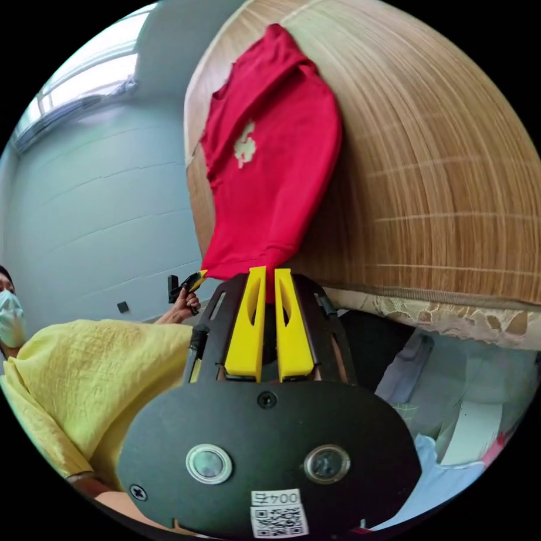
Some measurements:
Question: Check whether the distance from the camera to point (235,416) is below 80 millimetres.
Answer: Yes

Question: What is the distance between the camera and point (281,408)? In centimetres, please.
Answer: Looks like 4.2 centimetres.

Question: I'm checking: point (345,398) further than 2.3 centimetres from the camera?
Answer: Yes

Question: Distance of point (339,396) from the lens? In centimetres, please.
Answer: The depth is 4.3 centimetres.

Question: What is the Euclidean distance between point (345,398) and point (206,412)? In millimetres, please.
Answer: Looks like 47 millimetres.

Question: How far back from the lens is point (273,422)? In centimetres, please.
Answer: It's about 3.7 centimetres away.

